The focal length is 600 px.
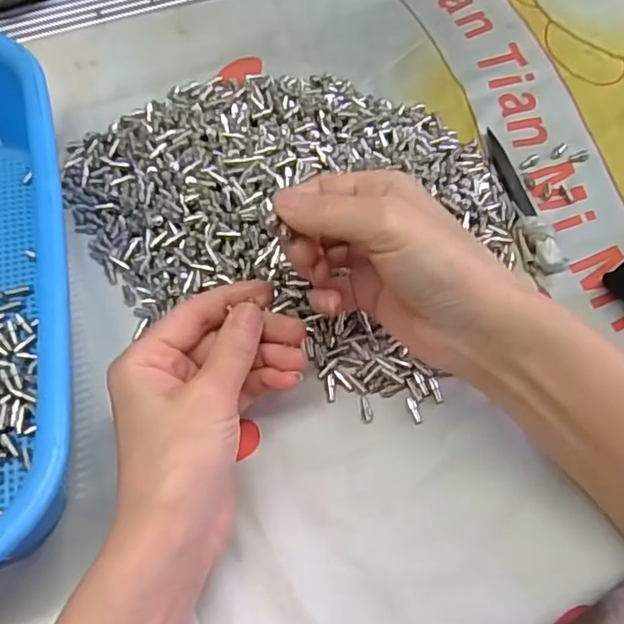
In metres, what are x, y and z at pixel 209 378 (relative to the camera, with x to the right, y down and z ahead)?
(-0.041, 0.027, 0.246)

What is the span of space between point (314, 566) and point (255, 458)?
0.058 metres

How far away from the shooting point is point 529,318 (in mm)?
227

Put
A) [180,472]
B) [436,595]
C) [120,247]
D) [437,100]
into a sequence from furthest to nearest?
[437,100], [120,247], [436,595], [180,472]

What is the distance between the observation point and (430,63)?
0.418 metres

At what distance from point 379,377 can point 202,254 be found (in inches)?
4.61

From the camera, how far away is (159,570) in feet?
0.719

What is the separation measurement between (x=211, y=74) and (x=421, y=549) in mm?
329

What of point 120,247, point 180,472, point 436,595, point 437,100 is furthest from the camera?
point 437,100

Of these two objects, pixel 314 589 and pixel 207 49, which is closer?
pixel 314 589

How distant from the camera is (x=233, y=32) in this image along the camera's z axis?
0.427 metres

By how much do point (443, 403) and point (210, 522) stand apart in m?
0.129

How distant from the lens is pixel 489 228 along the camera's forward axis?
1.135ft

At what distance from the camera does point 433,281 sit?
231mm

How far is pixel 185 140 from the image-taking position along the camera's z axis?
1.174 feet

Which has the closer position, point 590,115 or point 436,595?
point 436,595

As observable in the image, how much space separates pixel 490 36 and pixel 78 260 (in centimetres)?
31.8

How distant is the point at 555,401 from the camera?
234 mm

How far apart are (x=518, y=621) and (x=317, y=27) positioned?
15.43 inches

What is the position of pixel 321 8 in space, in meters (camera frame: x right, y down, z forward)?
(0.008, -0.218, 0.441)

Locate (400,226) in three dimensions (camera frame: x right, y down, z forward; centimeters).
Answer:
(3.4, -3.2, 22.9)

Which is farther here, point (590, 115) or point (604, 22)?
point (604, 22)

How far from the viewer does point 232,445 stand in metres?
0.242
